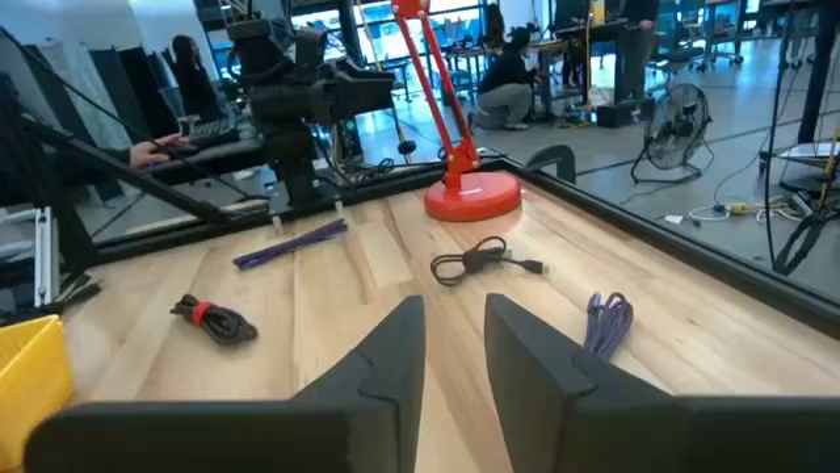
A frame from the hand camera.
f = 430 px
Q: For alignment with the orange basket located at column 36, row 379, would you move the gripper left or right?
A: Hmm, left.
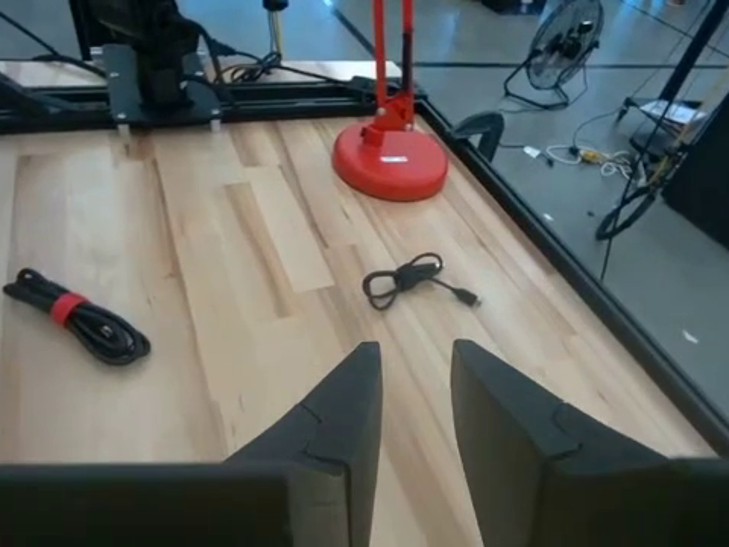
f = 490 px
Q: For alignment with the red strap located at column 69, row 301, would you move the gripper left or right?
A: Hmm, left.
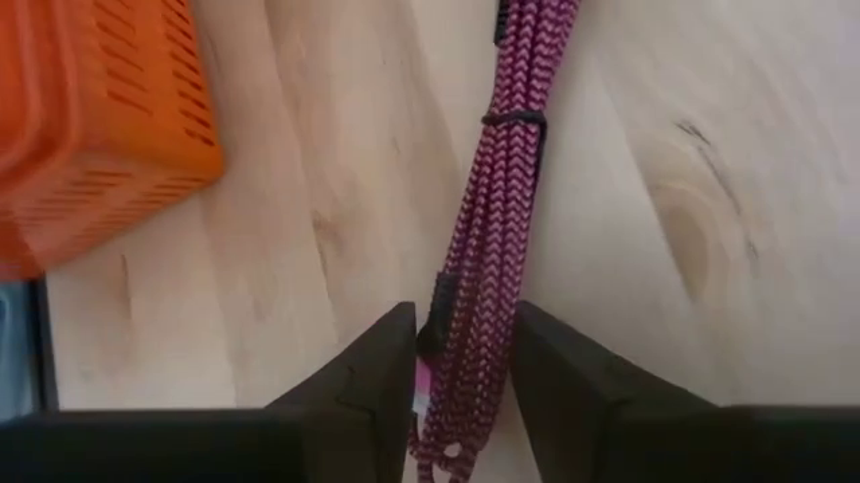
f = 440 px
Q: For alignment with the orange basket located at column 109, row 140, would you move the gripper left or right?
A: Hmm, left.
